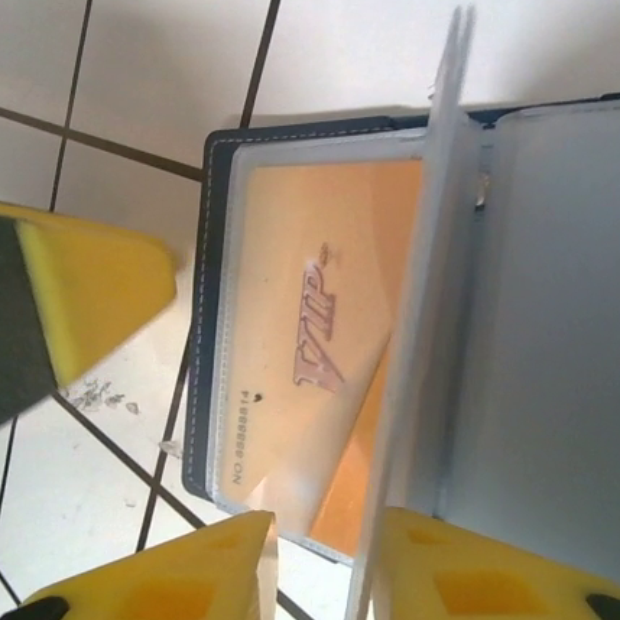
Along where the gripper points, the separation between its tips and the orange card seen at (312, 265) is 0.06 metres.
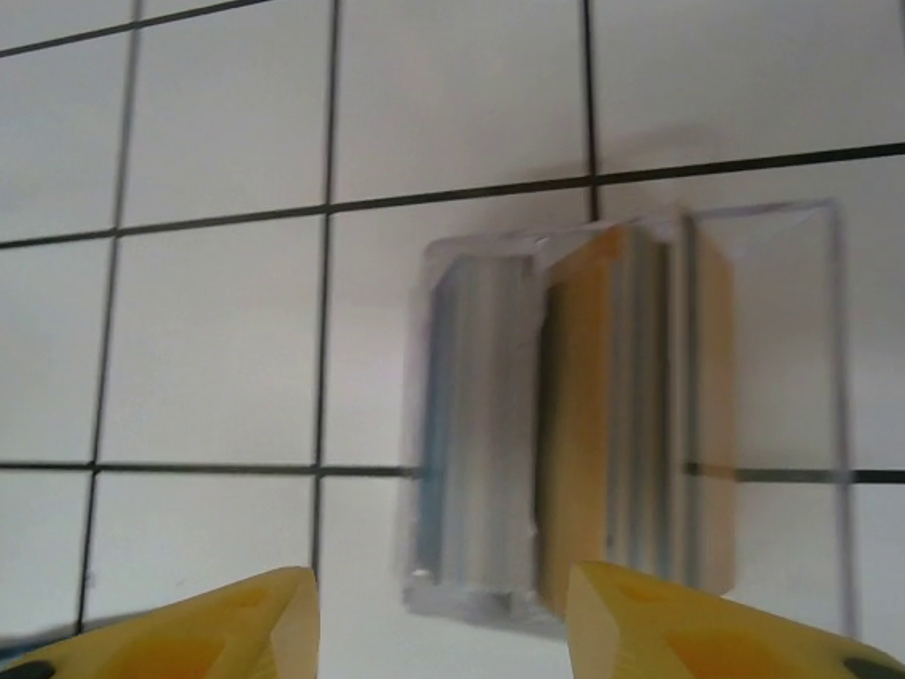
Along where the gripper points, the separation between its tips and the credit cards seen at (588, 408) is 0.06 metres.
